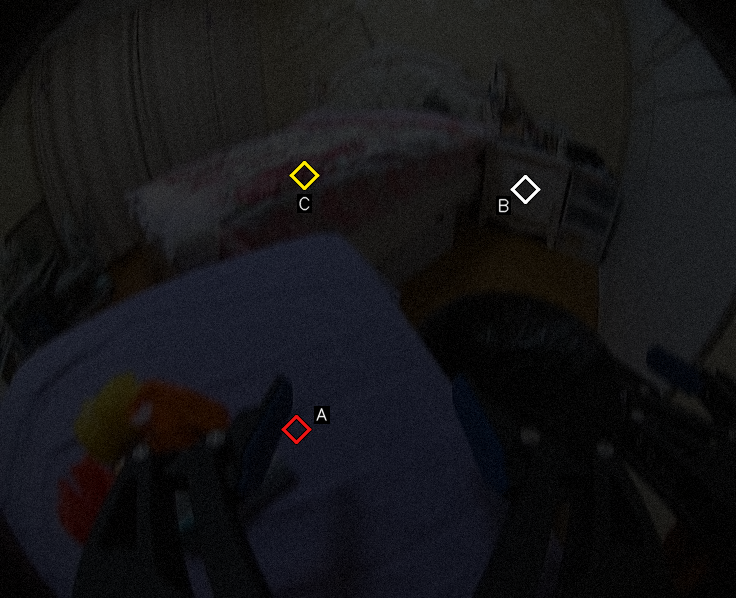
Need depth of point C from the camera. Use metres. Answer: 0.64
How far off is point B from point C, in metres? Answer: 1.34
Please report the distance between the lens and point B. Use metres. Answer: 1.37
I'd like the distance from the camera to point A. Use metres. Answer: 0.16
